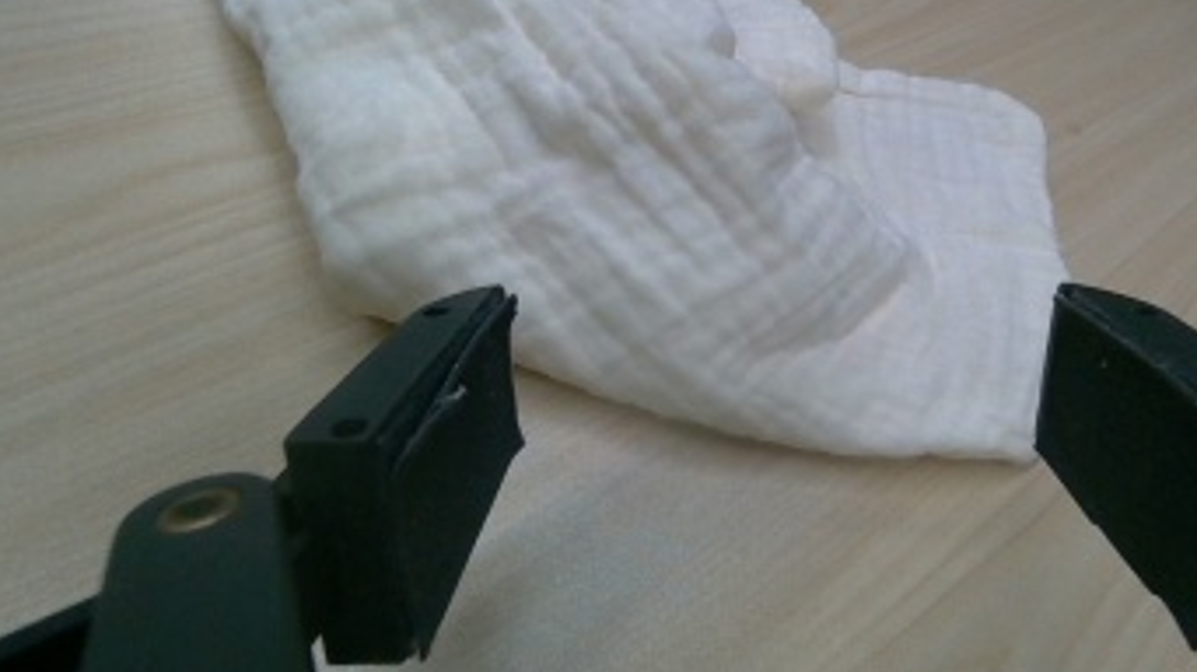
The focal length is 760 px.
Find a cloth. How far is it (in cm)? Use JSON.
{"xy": [663, 180], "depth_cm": 14.6}
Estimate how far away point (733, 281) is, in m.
0.146
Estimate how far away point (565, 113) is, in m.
0.148
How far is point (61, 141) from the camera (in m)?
0.156
